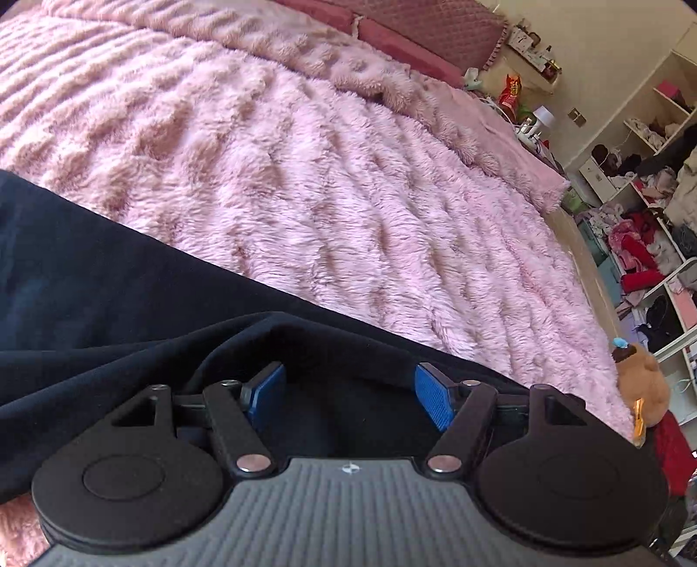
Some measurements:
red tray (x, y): not visible
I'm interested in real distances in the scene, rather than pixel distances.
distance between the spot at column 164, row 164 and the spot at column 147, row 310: 17 centimeters
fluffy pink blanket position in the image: column 327, row 187
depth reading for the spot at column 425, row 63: 122 centimeters
